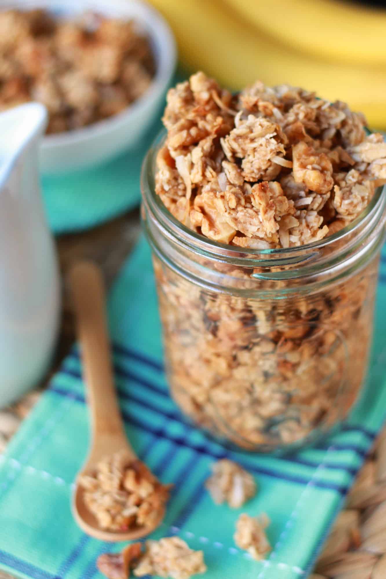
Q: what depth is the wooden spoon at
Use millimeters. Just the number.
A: 393
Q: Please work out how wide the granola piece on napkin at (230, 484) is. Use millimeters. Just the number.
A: 18
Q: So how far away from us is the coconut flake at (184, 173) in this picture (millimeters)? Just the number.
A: 313
